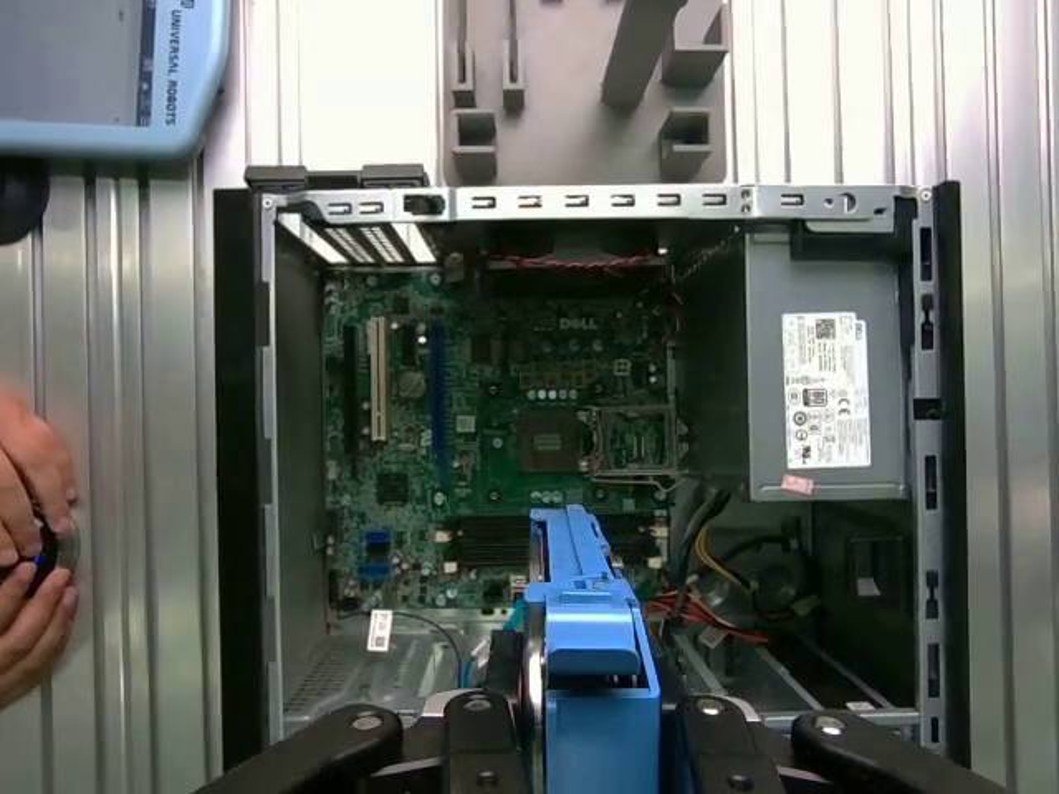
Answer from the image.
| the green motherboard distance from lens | 464 millimetres |
